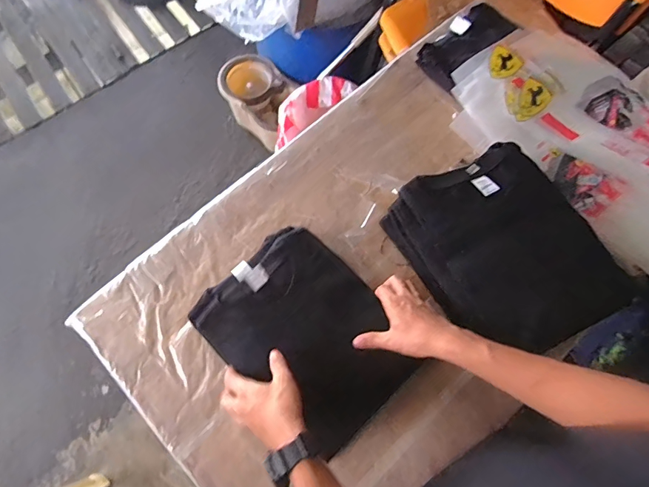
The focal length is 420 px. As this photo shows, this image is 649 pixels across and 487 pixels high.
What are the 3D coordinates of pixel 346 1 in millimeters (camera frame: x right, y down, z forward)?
(70, -769, 1325)

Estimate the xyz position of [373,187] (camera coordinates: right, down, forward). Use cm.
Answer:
(8.3, -9.6, 71.5)

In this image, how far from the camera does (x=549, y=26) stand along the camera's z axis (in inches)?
45.87

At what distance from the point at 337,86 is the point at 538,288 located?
1.00 m

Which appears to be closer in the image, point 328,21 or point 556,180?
point 556,180

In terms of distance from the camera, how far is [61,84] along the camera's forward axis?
1.80 meters

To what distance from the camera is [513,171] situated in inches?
24.26

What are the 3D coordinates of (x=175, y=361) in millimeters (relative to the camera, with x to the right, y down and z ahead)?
(-223, 176, 617)

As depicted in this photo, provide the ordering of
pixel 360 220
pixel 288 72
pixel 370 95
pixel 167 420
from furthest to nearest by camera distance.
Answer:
pixel 288 72
pixel 370 95
pixel 360 220
pixel 167 420

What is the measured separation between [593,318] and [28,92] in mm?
2211

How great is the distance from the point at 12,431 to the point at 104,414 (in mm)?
326

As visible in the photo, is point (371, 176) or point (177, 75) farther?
point (177, 75)

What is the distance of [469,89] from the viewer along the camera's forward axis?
72.4 centimetres

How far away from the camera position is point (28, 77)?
5.982ft

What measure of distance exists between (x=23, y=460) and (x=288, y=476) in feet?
4.49

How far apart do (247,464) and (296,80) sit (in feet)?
4.10

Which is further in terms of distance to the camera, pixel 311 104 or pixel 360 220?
pixel 311 104

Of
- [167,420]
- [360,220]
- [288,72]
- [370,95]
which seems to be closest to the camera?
[167,420]

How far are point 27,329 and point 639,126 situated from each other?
184.4 cm

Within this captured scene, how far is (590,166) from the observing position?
733 mm

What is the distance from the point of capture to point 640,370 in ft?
2.71

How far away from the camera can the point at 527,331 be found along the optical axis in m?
0.55

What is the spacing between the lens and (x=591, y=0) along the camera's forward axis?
1.08 m
